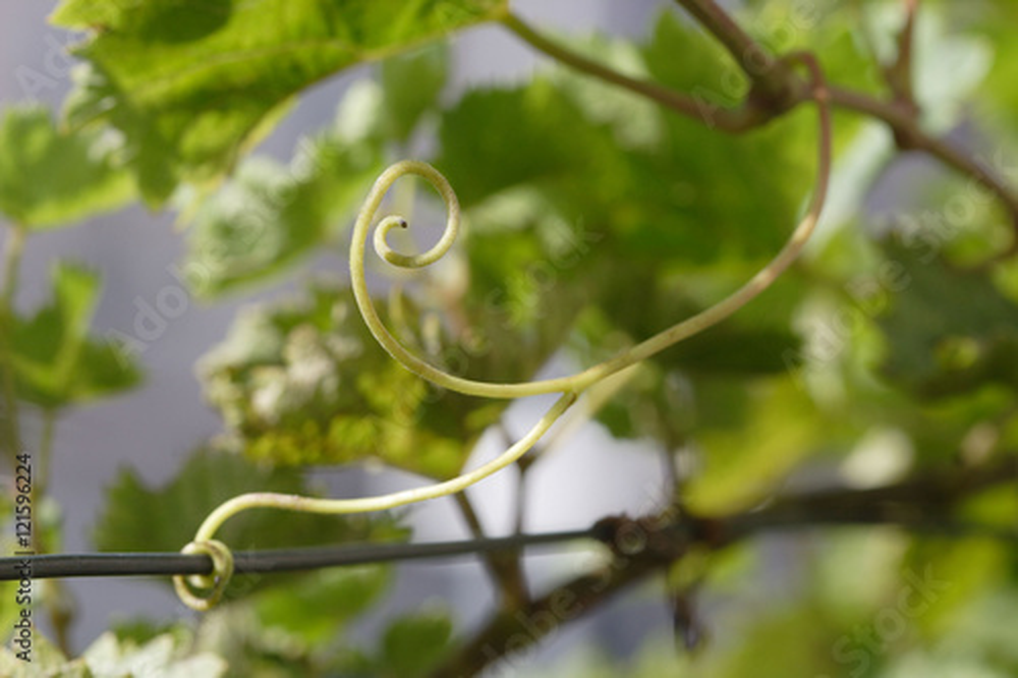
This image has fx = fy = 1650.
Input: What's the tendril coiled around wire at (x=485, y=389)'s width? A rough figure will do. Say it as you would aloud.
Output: four centimetres
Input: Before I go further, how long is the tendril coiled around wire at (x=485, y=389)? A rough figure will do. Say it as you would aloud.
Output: eleven centimetres
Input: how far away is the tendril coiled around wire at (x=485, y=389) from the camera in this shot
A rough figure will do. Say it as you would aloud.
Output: twenty-two centimetres
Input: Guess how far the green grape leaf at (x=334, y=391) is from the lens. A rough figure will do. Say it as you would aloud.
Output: twenty-seven centimetres
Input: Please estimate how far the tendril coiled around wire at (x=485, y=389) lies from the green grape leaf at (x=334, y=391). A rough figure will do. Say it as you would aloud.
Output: six centimetres
